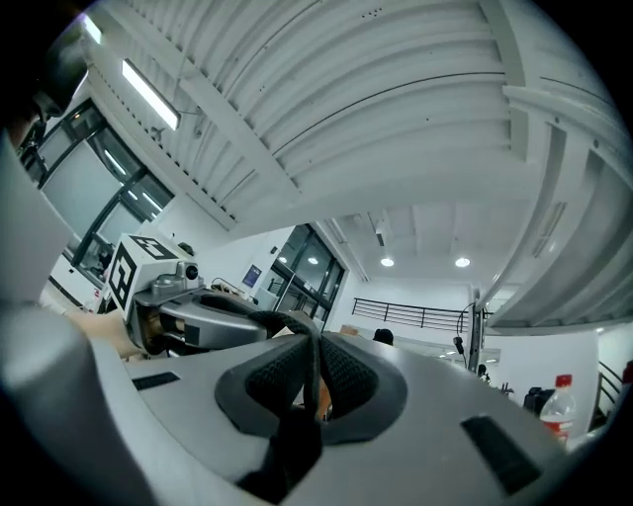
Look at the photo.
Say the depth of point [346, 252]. About 555.3cm.
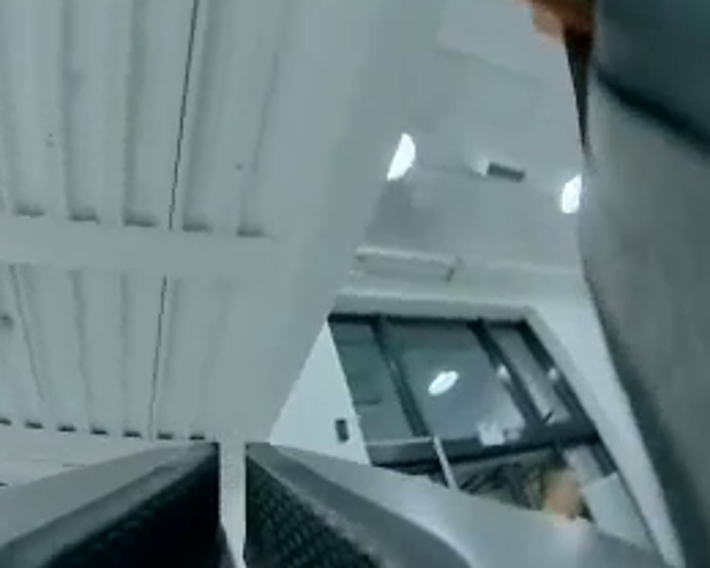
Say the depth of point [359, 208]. About 151.7cm.
